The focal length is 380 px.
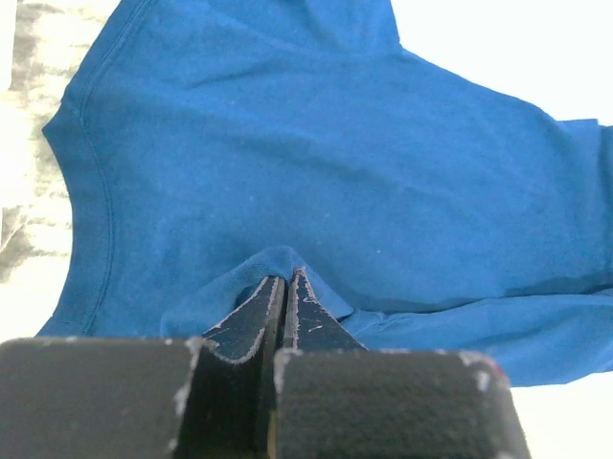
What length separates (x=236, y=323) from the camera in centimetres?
8.9

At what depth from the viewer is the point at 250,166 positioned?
0.964ft

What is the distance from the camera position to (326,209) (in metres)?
0.315

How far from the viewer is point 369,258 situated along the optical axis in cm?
32.8

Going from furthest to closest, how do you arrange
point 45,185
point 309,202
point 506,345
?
point 506,345
point 309,202
point 45,185

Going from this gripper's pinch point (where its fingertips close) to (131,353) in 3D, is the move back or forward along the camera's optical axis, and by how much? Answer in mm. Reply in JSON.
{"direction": "back", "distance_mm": 116}

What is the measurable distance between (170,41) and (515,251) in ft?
1.228

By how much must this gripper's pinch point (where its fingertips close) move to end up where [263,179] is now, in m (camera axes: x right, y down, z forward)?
(-0.027, -0.059, 0.148)

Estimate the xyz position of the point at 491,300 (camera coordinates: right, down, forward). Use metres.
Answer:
(0.185, 0.068, 0.369)

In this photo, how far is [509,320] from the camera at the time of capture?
0.373 m

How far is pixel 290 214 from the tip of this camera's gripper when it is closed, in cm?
15.9

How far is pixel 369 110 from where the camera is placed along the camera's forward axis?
0.332 m

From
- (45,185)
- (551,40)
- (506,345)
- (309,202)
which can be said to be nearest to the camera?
(45,185)

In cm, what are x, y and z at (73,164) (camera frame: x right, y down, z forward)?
(-15.7, -4.5, 25.1)

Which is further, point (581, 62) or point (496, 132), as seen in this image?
point (581, 62)

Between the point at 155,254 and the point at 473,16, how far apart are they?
1.252 feet

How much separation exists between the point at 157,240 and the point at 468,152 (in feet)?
0.978

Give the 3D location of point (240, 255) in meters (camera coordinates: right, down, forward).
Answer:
(-0.049, 0.018, 0.288)

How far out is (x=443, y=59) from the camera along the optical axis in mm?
364

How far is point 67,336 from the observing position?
0.810 ft

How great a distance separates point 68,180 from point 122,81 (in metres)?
0.078

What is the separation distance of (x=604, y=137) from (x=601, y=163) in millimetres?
30

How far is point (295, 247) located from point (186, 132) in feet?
0.397

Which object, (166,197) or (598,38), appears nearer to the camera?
(166,197)

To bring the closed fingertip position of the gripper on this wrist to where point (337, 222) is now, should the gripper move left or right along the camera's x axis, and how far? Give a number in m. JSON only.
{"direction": "right", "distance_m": 0.033}

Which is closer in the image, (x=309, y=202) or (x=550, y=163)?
(x=309, y=202)

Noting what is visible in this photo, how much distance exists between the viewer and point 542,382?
391 mm
